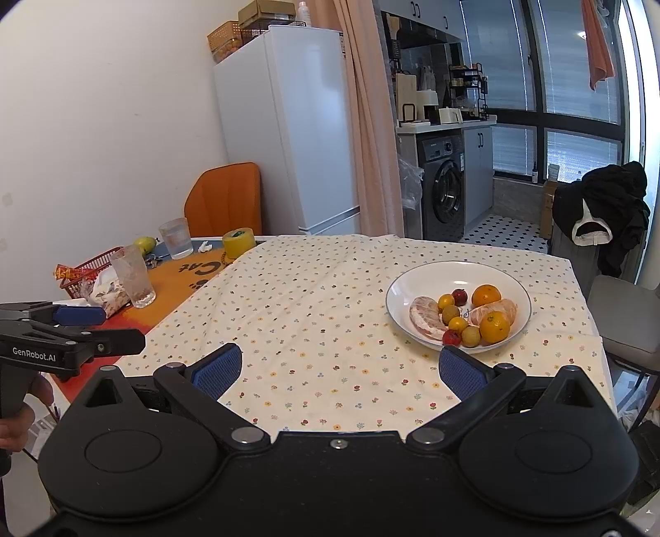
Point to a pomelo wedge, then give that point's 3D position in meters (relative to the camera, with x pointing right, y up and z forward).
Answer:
(427, 317), at (0.118, -0.059, 0.398)

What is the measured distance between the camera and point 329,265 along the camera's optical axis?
61.7 cm

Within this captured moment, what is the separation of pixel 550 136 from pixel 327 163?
220.3cm

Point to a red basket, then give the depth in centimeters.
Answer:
(89, 271), 59.8 centimeters

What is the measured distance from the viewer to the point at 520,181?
236.9cm

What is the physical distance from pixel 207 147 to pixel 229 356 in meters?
1.54

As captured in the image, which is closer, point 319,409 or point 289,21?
point 319,409

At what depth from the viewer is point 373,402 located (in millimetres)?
316

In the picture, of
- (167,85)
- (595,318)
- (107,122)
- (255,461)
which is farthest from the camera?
(167,85)

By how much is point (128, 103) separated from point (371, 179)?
4.010 feet

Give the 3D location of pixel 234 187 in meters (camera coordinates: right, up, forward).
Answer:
(-0.474, 0.383, 1.292)

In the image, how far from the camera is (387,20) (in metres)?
1.31

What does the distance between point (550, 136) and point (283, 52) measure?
2.38 meters

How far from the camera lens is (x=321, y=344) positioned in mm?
417

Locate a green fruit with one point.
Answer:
(144, 245)

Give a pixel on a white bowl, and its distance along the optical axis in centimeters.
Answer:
[417, 281], 46.9 centimeters

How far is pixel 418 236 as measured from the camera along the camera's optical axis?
6.097ft

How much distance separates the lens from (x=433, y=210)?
1.88m

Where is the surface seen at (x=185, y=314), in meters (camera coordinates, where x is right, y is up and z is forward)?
(-0.289, -0.078, 0.522)

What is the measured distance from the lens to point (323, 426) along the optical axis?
11.84 inches

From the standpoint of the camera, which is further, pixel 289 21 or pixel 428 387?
pixel 289 21
